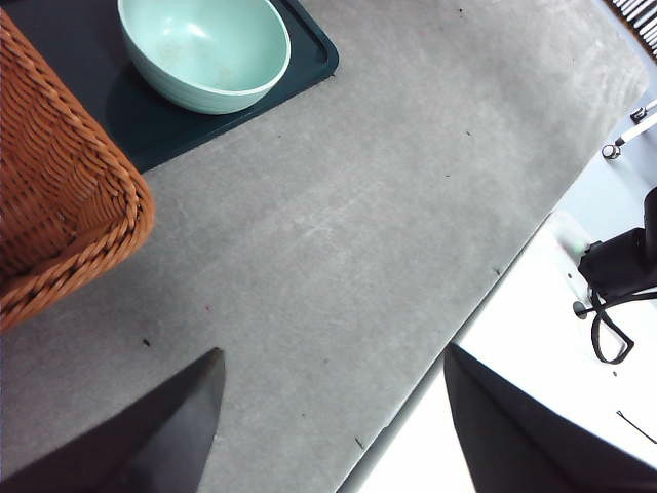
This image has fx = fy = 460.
Query: The bowl @ (205, 50) from the spot at pixel (460, 70), distance?
Result: 306 mm
Query: The spot at pixel (242, 345) from the spot at pixel (447, 117), distance?
Result: 338 mm
Query: The spot at pixel (231, 244) from the spot at pixel (327, 93), distance?
Result: 189 mm
Query: The spot at pixel (464, 278) from the spot at pixel (44, 182), distance?
Result: 337 mm
Query: does the bowl @ (205, 50) exceed 700 mm in distance from the camera
Result: no
Query: Checking: how far is the spot at pixel (460, 70) from my camera right now?
Result: 554 mm
